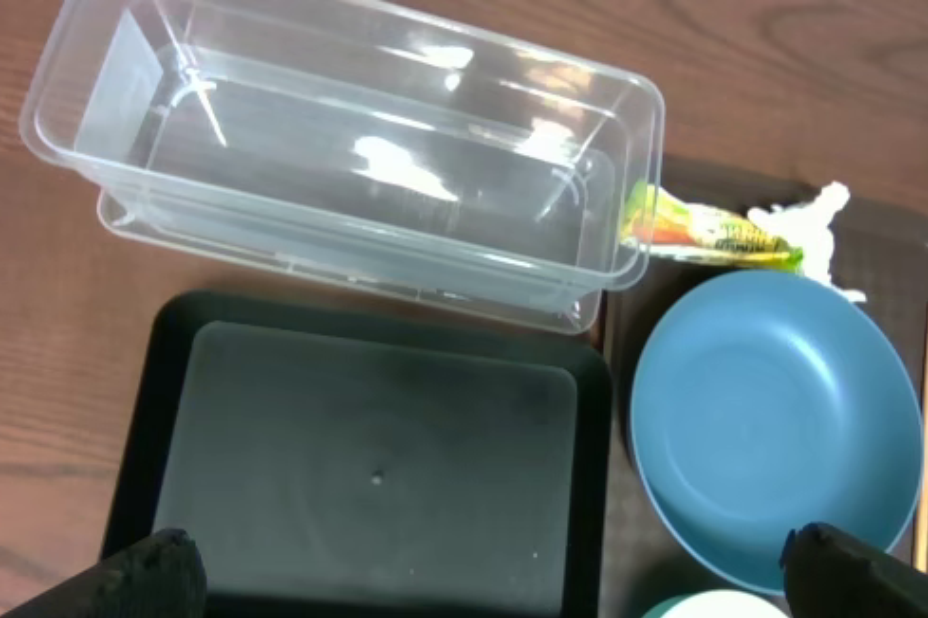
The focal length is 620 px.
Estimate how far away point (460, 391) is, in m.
0.401
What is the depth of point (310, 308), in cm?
39.0
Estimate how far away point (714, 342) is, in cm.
43.0
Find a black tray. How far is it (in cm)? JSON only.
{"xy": [367, 452], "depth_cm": 38.4}
